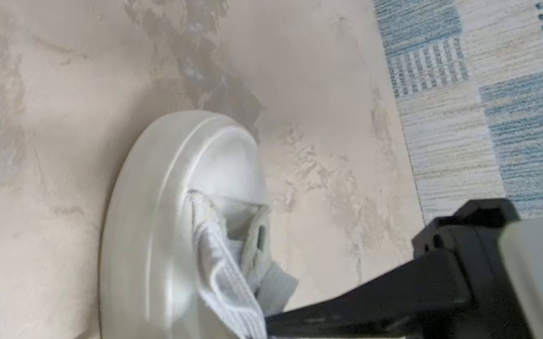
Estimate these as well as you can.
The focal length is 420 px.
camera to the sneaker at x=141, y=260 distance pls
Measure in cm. 18.5
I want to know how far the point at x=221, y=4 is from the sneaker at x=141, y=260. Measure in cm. 23.0
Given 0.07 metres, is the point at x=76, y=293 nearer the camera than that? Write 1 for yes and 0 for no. 0
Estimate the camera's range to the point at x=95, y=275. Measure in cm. 19.3
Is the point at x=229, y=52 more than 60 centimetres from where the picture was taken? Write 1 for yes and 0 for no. 0
